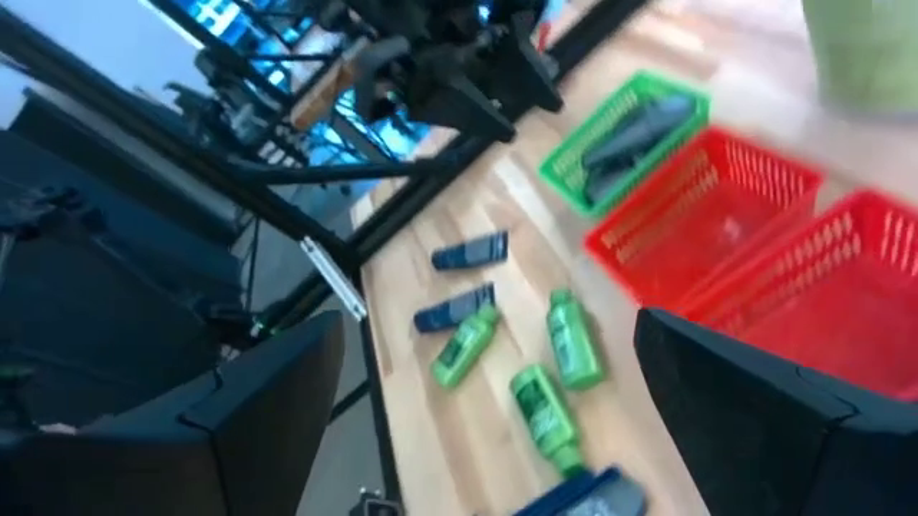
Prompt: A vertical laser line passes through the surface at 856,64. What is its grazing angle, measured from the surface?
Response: Around 1 degree.

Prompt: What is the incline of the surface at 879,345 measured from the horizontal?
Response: Around 1 degree.

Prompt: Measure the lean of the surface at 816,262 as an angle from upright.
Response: Around 10 degrees.

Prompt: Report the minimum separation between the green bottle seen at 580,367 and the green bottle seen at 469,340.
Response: Around 7.8 cm.

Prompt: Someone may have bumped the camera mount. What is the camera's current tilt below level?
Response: Around 38 degrees.

